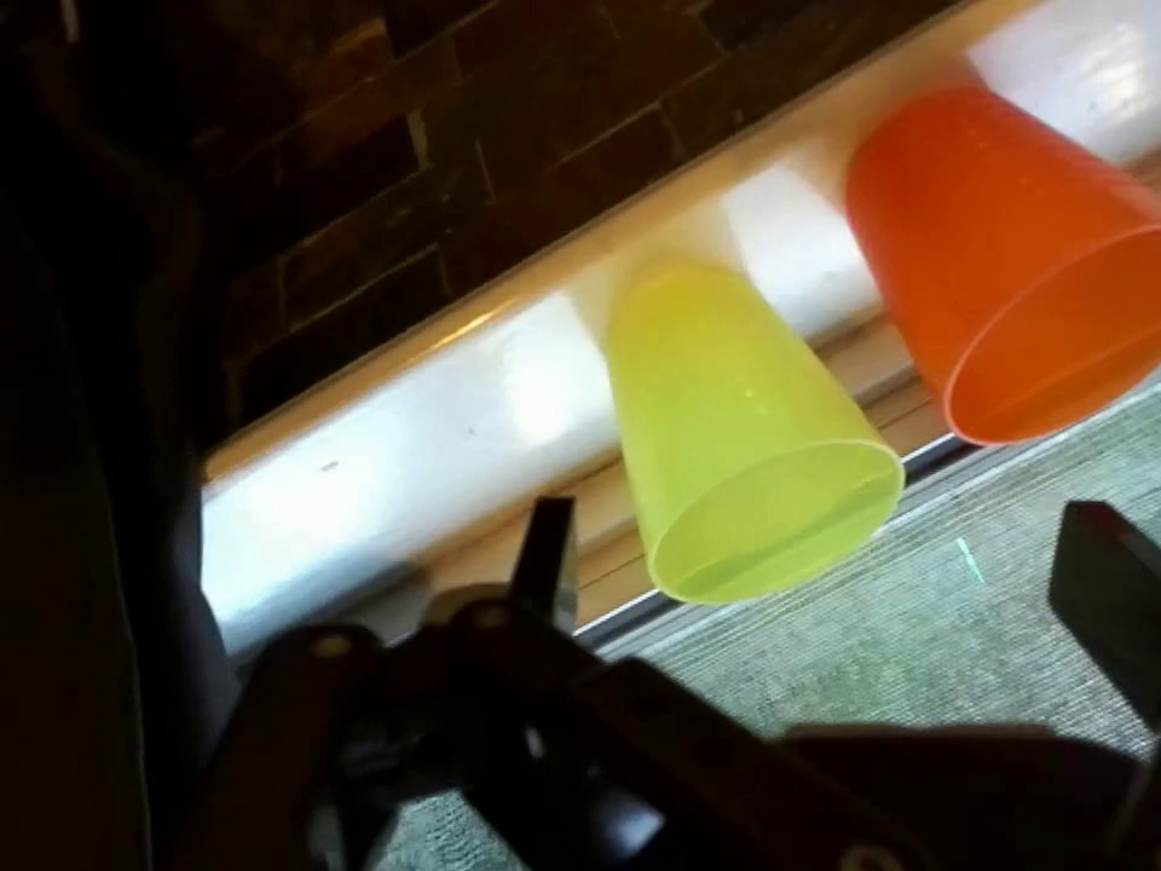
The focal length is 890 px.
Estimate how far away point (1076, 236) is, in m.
0.206
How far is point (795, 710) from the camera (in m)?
0.352
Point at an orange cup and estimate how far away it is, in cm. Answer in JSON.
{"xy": [1050, 274], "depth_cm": 20.6}
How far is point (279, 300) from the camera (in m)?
0.366
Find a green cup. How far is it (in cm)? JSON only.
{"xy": [700, 376], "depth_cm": 25.1}
